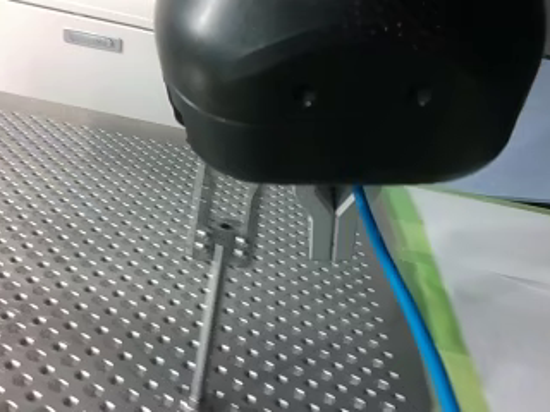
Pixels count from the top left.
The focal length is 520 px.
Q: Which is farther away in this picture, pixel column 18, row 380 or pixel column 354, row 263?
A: pixel column 354, row 263
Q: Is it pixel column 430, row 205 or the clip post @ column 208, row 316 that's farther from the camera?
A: pixel column 430, row 205
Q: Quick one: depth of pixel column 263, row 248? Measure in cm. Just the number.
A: 48
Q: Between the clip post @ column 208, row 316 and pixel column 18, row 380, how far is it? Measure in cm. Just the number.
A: 12
